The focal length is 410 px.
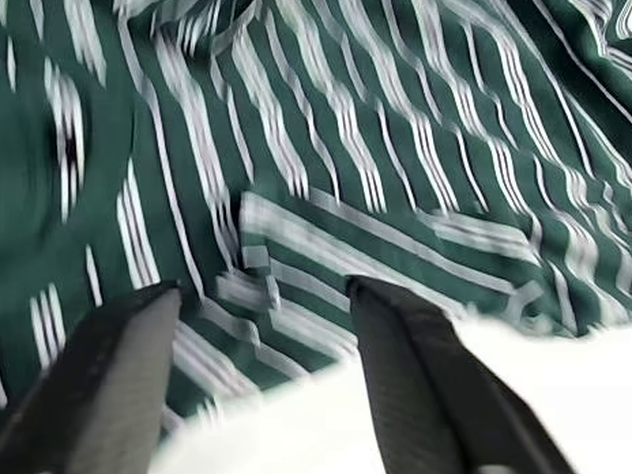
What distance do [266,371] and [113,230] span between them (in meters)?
0.087

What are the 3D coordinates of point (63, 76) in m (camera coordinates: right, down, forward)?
(-0.117, -0.074, 0.183)

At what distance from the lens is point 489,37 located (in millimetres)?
274

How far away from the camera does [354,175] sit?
8.28 inches

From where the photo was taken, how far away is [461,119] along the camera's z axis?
0.244 meters

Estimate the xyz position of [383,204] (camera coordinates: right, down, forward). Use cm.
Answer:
(3.3, -1.6, 20.9)

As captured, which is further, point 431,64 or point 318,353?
point 431,64

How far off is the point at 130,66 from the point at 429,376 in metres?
0.199

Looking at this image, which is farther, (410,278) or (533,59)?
(533,59)

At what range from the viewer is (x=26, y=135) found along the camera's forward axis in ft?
0.560

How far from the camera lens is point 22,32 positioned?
18.3cm

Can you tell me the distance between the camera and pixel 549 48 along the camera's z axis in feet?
0.931

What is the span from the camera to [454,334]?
0.242 ft

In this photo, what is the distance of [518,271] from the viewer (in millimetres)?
212

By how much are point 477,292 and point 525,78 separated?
0.494 ft

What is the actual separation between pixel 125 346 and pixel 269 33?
0.683 feet

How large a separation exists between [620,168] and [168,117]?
262 millimetres

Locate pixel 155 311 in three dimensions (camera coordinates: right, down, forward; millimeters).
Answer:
(-32, 15, 79)

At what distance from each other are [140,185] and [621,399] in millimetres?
251

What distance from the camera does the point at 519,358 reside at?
206mm

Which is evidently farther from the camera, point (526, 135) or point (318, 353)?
point (526, 135)
